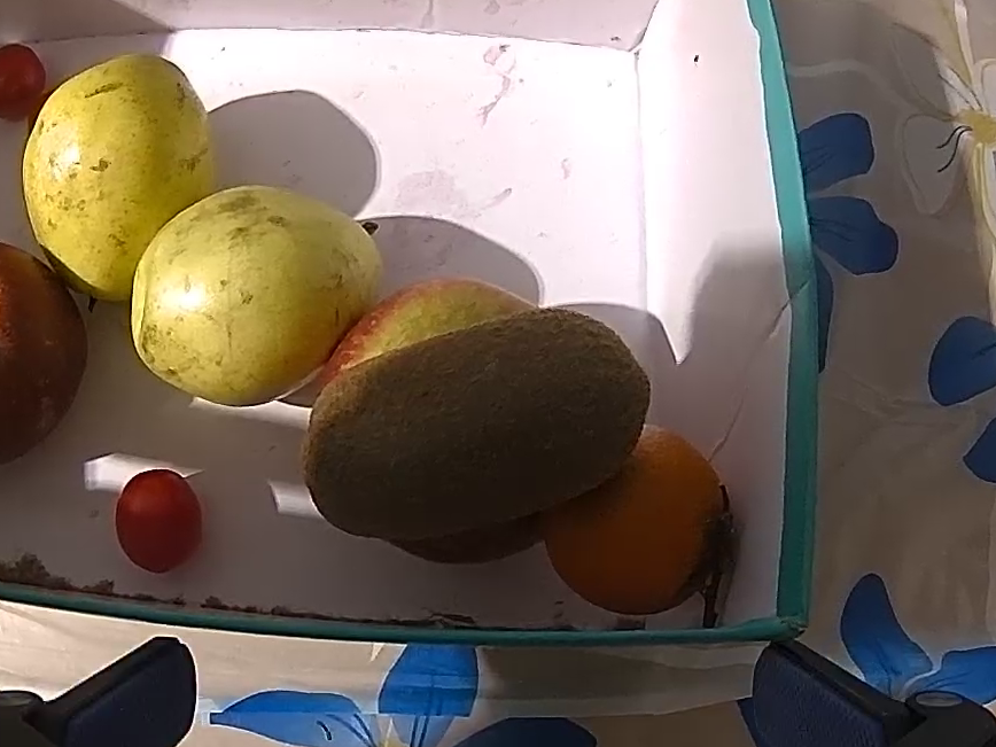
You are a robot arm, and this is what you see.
Prompt: When painting this scene from back to front, would the kiwi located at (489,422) be painted after the red cherry tomato located at (157,511)?
a: yes b: no
Response: a: yes

Prompt: Judging sizes from this photo as if everything were the same distance away, would you underestimate or overestimate the size of the red cherry tomato located at (157,511) relative to the kiwi?
a: underestimate b: overestimate
Response: a: underestimate

Prompt: If the red cherry tomato located at (157,511) and the kiwi traded places in a tray, with the red cherry tomato located at (157,511) moving to where the kiwi is, which way in the image would the red cherry tomato located at (157,511) move, left or right?
a: left b: right
Response: b: right

